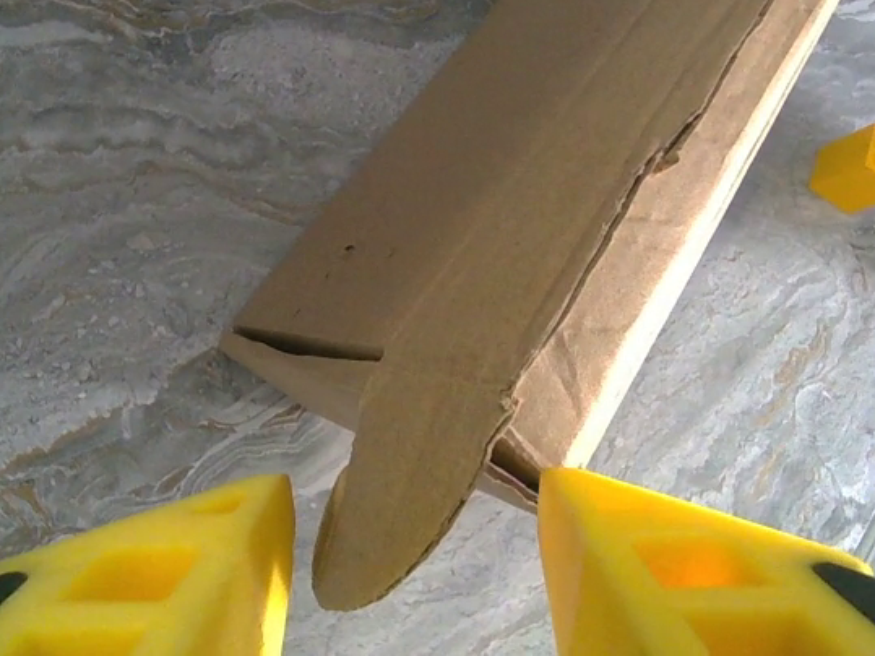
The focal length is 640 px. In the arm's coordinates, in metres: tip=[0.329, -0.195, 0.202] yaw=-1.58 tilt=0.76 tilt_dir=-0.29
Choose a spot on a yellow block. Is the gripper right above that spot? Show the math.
Yellow block: pixel (867, 166)
Where the gripper would land: (413, 507)
Error right in the image ≈ 0.303 m
Error up in the image ≈ 0.159 m
Image right, in the arm's axes = (cos(yaw), sin(yaw)) = (cos(-1.58), sin(-1.58)) = (-0.009, -1.000)
Image up, in the arm's axes = (-sin(yaw), cos(yaw)) = (1.000, -0.009)
Move = error right × image right + error up × image up = 0.303 × (-0.009, -1.000) + 0.159 × (1.000, -0.009) = (0.156, -0.304) m
Goal = tip + move = (0.329, -0.195) + (0.156, -0.304) = (0.485, -0.499) m
Distance to move = √(0.156² + (-0.304)²) = 0.342 m
Lined up (within 0.02 m)? 0.342 ≥ 0.02, so no
